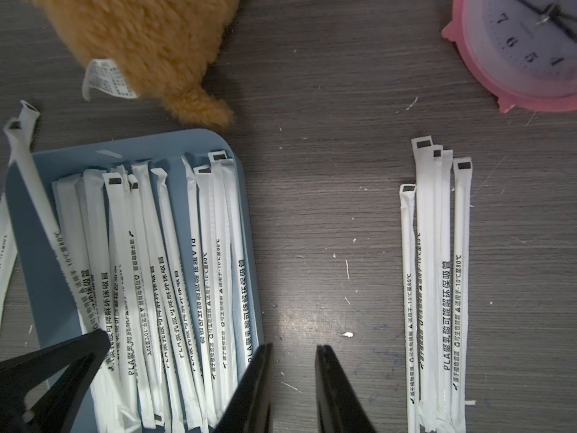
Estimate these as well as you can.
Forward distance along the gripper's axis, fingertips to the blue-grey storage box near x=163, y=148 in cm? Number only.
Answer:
12.9
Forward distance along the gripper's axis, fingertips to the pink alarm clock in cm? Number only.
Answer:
11.8
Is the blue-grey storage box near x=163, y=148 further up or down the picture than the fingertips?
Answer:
up
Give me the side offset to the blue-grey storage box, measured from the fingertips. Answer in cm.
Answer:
11.0 to the left
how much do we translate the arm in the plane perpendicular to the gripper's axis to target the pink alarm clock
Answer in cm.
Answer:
15.9 to the right / 10.4 up
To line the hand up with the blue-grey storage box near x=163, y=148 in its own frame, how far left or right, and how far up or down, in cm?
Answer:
11.0 to the left / 4.8 up
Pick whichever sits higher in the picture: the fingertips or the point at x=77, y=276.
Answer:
the point at x=77, y=276
